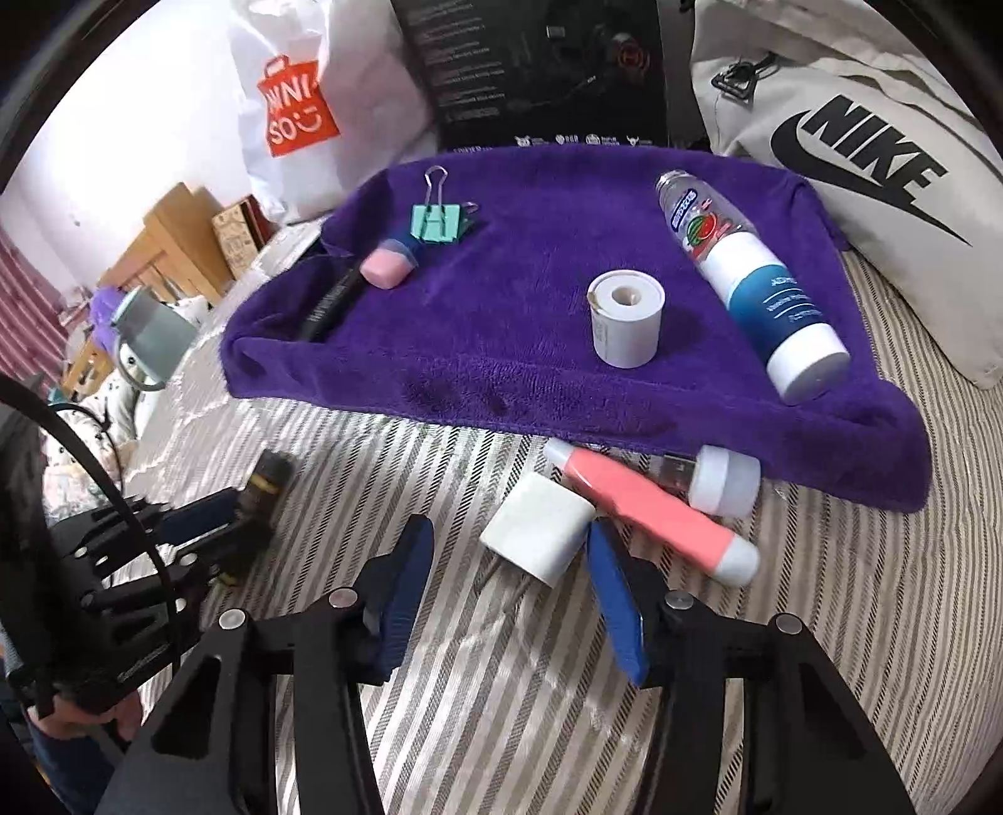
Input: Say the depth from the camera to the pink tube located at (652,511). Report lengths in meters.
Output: About 0.118 meters.
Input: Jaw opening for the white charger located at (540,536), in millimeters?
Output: Close to 28 millimeters.
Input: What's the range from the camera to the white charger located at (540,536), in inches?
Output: About 4.4 inches.
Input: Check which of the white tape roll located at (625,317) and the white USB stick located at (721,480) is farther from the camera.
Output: I'd go with the white tape roll.
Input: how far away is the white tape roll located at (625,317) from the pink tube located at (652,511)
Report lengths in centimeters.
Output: About 6.9 centimeters apart.
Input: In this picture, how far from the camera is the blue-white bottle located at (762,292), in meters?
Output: That's 0.123 meters.
